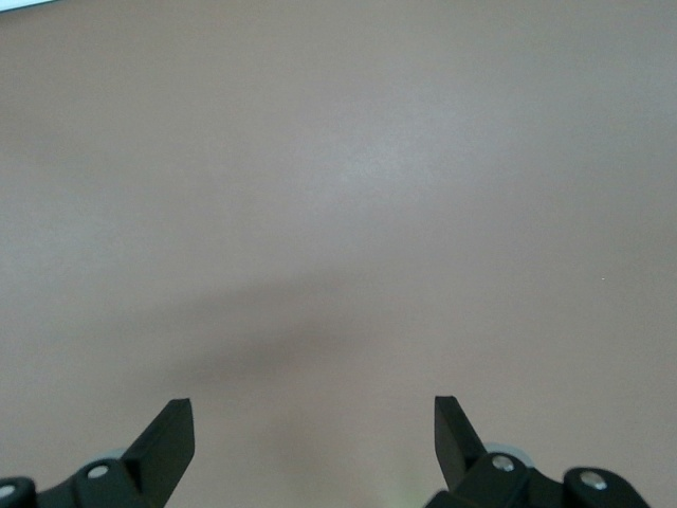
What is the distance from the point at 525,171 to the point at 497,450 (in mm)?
459

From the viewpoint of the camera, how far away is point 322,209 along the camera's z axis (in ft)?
2.086

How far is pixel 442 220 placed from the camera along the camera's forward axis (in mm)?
638

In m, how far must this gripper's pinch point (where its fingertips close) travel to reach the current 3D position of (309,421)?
0.551

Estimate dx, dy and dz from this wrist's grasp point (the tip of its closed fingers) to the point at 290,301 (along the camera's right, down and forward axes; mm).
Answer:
(-70, 12, 487)

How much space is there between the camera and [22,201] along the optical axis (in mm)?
631

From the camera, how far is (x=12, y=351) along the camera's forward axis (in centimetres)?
65.3

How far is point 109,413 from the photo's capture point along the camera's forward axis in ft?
2.179

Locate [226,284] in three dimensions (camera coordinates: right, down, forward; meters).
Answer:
(-0.181, 0.045, 0.648)

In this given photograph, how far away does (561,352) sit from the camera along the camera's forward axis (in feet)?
2.164

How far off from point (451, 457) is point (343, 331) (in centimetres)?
53.4

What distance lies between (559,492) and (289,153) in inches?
22.97

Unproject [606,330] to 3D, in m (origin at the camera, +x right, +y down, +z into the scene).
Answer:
(0.429, 0.121, 0.656)

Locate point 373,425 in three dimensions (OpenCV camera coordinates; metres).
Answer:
(0.054, 0.280, 0.671)

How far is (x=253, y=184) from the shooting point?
0.631 meters

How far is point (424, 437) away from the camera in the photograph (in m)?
0.673

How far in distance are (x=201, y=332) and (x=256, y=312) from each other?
95 mm

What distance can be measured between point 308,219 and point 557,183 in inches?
15.41

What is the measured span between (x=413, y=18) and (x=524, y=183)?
0.300m

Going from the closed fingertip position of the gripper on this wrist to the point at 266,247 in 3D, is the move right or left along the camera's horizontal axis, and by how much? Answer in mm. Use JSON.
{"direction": "left", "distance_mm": 107}

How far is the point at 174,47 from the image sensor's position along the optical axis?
0.605m

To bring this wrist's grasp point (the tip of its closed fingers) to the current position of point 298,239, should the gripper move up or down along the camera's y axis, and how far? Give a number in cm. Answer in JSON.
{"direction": "up", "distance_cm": 8.5}
